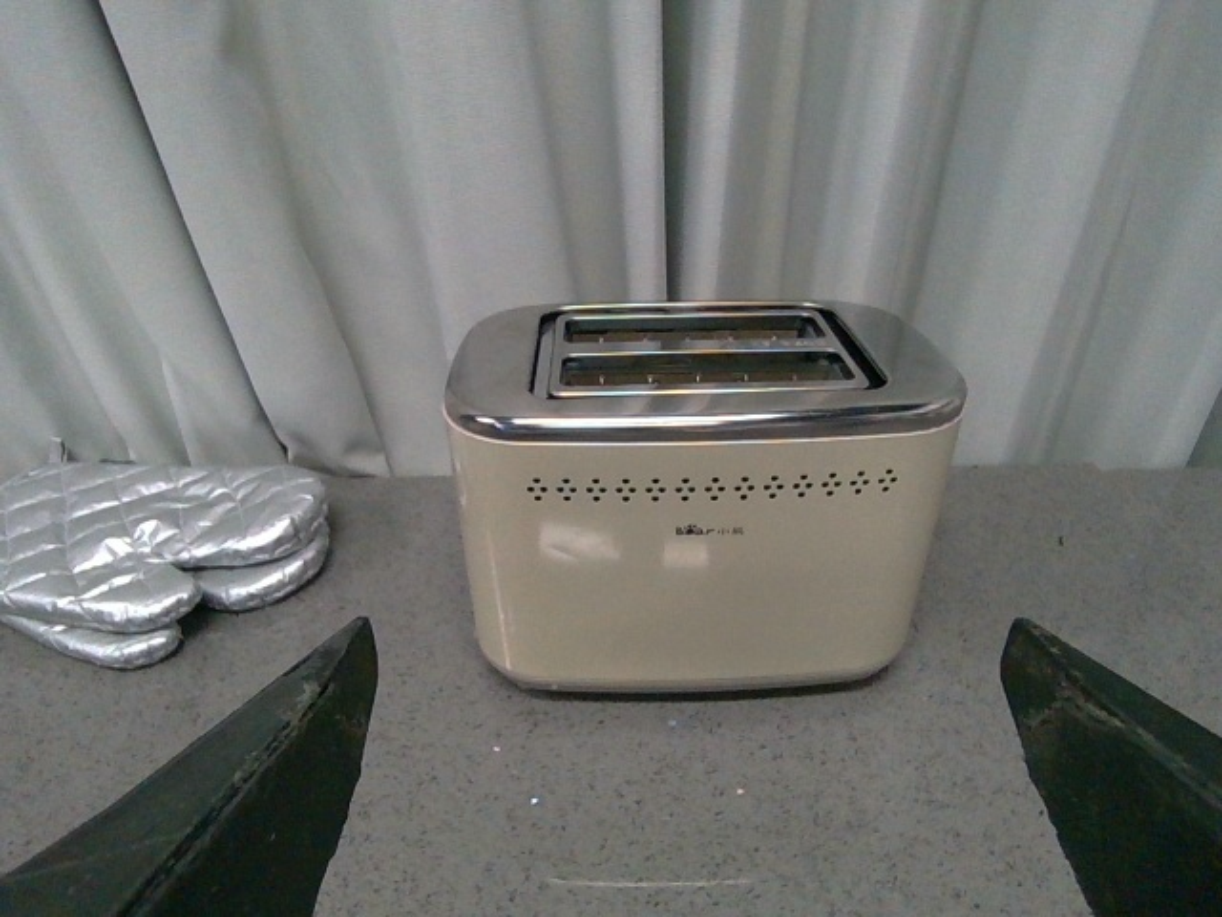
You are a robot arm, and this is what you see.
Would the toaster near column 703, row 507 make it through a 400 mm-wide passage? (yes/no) Yes.
